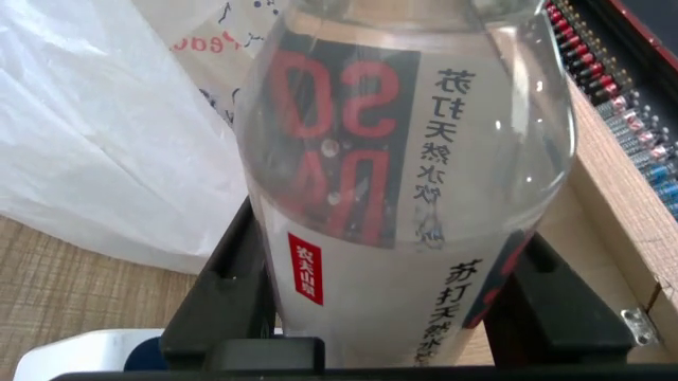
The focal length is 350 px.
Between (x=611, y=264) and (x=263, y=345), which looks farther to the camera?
(x=611, y=264)

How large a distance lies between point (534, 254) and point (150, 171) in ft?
0.443

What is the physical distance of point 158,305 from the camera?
191 mm

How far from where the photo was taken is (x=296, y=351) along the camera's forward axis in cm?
6.2

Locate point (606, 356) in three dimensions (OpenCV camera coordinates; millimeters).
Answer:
(50, 31, 65)

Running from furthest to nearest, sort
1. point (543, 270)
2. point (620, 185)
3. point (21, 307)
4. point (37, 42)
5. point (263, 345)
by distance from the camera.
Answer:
point (620, 185) → point (21, 307) → point (37, 42) → point (543, 270) → point (263, 345)

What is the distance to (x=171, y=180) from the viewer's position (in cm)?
14.0

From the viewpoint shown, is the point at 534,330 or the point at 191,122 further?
the point at 191,122

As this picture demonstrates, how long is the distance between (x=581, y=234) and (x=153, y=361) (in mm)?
292

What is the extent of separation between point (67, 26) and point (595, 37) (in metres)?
2.130

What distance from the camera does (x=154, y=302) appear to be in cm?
18.9

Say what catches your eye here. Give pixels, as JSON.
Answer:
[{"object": "clear white-capped bottle", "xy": [403, 158]}]

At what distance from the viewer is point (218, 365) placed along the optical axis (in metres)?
0.061

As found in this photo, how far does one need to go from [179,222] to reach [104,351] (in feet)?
0.172

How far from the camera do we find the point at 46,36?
0.385 feet

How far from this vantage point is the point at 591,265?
254mm

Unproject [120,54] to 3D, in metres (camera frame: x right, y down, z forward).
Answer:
(-0.083, -0.052, 0.130)

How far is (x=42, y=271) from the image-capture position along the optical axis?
15.8 centimetres
